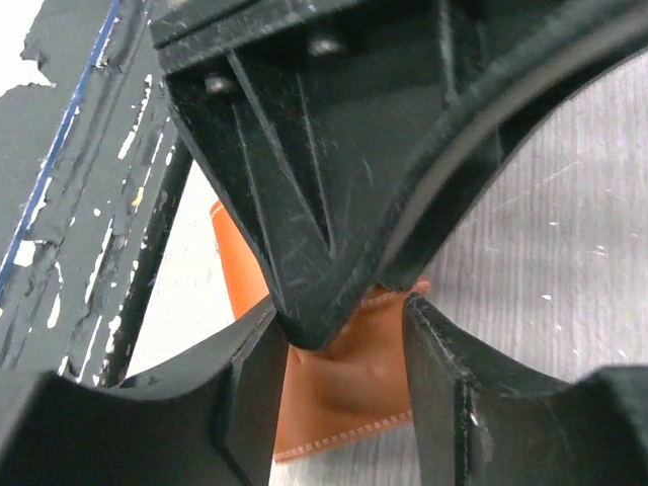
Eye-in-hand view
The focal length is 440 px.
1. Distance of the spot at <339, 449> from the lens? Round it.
17 cm
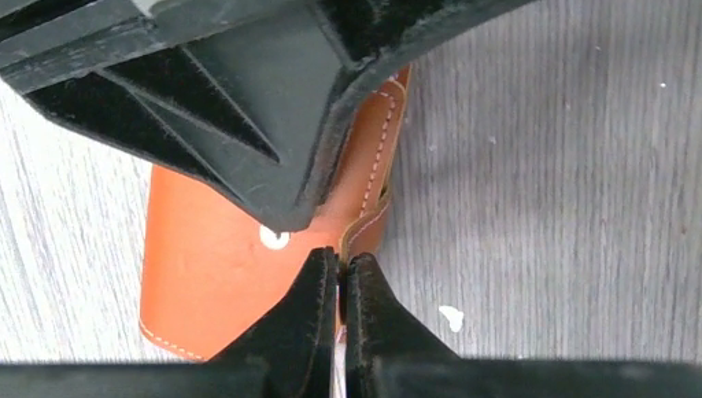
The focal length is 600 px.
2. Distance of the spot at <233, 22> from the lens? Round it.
6 cm
